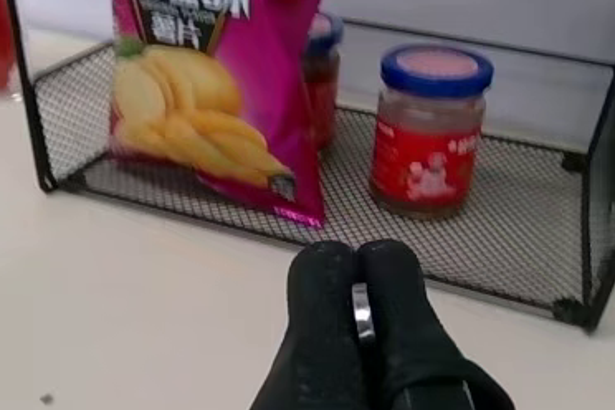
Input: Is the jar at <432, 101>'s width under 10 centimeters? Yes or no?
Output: Yes
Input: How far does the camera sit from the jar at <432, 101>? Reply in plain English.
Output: The distance between the lens and the jar at <432, 101> is 33.7 centimeters.
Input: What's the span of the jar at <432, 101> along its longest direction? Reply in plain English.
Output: Along its longest axis, the jar at <432, 101> measures 9.6 centimeters.
